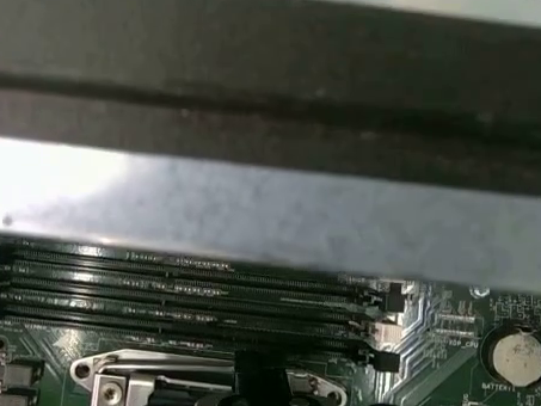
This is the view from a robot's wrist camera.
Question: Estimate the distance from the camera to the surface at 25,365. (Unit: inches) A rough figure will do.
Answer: 6 in.

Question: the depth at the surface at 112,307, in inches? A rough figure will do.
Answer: 7 in.

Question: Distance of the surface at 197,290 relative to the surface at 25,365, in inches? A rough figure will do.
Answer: 3 in.

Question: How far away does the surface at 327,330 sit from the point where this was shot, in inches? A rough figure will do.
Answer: 7 in.

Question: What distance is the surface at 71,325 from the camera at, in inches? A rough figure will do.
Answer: 7 in.

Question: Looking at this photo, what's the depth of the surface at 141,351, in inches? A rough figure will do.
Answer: 7 in.

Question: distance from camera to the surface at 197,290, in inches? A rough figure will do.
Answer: 7 in.

